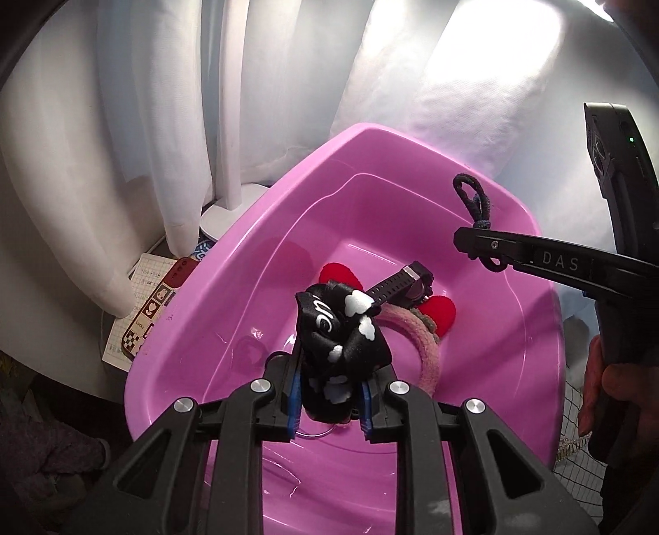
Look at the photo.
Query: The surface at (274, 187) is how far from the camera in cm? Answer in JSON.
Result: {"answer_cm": 15.8}
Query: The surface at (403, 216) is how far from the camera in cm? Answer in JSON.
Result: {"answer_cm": 32.2}
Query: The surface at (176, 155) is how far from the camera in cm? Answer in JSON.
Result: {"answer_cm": 20.1}
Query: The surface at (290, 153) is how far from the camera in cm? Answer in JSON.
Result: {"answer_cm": 39.0}
